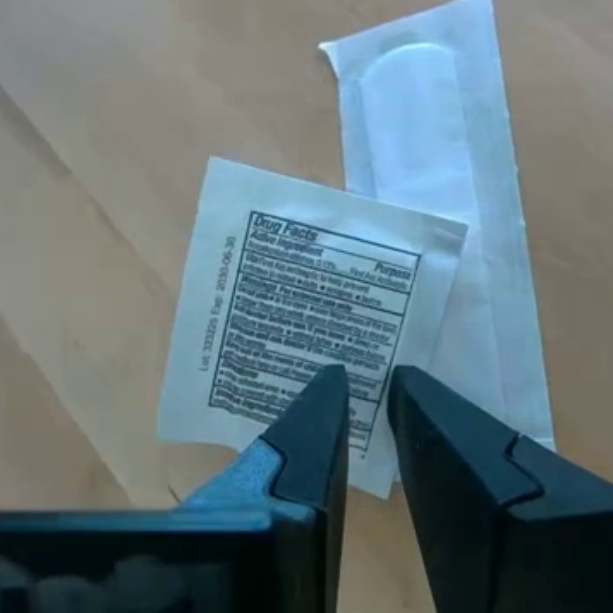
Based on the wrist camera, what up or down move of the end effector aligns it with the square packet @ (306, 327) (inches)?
To line the gripper up with the square packet @ (306, 327) in its own frame, it must move 0.5 inches up.
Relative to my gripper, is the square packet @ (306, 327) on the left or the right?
Relative to the end effector, the square packet @ (306, 327) falls on the left.
